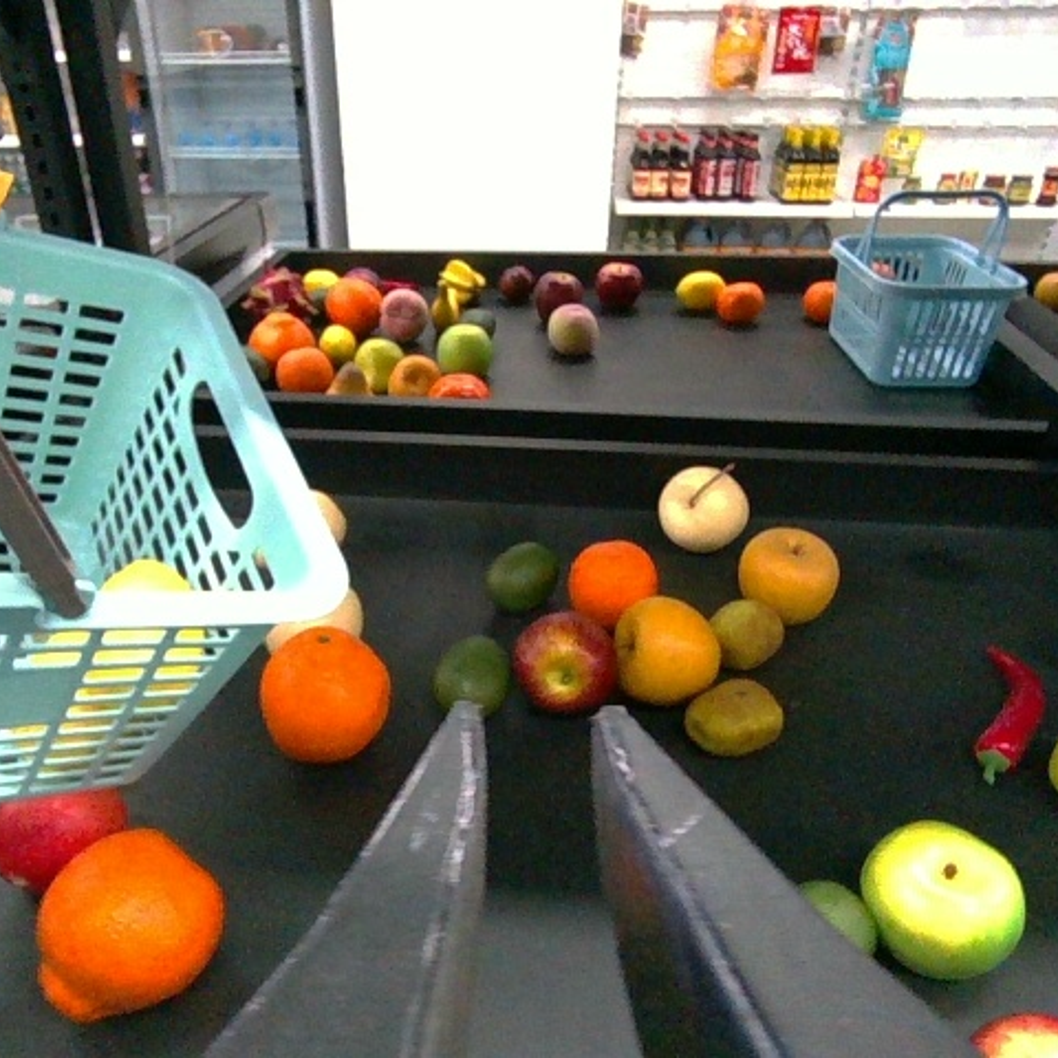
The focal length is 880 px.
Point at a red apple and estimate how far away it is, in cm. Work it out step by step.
Pixel: (567, 657)
Edge pixels: (514, 662), (616, 662)
Span in pixels = 616 - 514 = 102 px
Real span ~ 7.8 cm
Depth = focal length * real span / span in pixels = 880 * 7.8 / 102 = 67.3 cm
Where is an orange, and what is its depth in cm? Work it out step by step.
Pixel: (327, 691)
Edge pixels: (261, 694), (389, 694)
Span in pixels = 389 - 261 = 128 px
Real span ~ 9.2 cm
Depth = focal length * real span / span in pixels = 880 * 9.2 / 128 = 63.2 cm
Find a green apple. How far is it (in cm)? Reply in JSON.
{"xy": [944, 900], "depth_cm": 47.9}
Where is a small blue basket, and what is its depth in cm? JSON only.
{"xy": [920, 309], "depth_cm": 121.7}
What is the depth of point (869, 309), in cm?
128.1
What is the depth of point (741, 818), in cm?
7.3
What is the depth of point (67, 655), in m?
0.348
